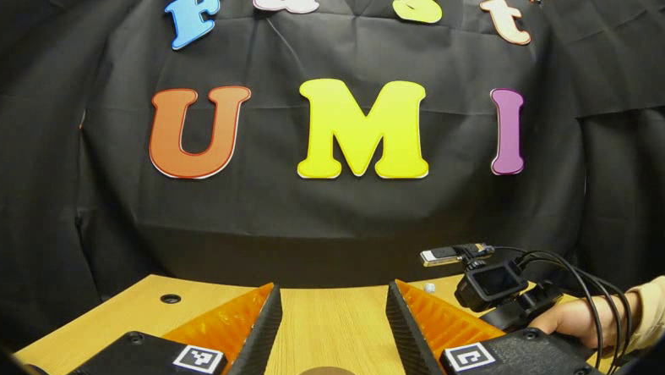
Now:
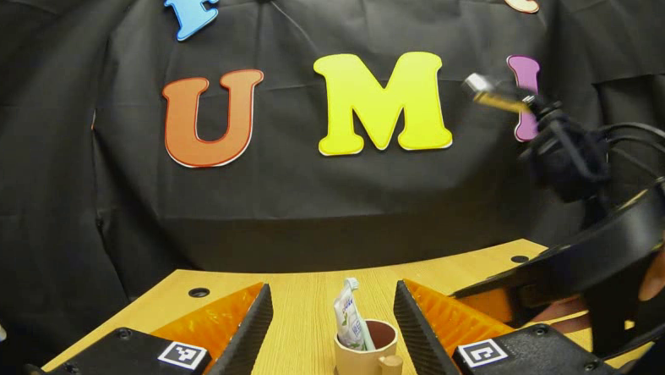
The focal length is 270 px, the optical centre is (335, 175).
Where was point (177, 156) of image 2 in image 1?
[159, 164]
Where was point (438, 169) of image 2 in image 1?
[412, 198]
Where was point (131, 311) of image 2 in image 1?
[103, 310]
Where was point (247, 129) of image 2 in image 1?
[229, 145]
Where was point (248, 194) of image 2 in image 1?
[225, 209]
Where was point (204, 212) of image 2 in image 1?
[181, 222]
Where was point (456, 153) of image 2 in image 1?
[431, 184]
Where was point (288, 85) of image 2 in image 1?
[274, 106]
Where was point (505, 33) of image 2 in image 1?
[493, 65]
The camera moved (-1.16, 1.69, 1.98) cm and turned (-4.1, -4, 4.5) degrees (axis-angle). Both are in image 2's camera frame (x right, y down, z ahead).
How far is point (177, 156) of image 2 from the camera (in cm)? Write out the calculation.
Same point in image 1: (159, 164)
Lens distortion: too large to triangulate
Estimated depth ≈ 62.2 cm
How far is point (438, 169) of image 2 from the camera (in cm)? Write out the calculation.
Same point in image 1: (412, 198)
Lens distortion: small
With the camera's turn undone = (412, 198) rotated by (4.1, 4, -4.5) degrees = (433, 172)
Shift in x = 433 − 438 = -5 px, too small to triangulate
Estimated depth ≈ 66.1 cm
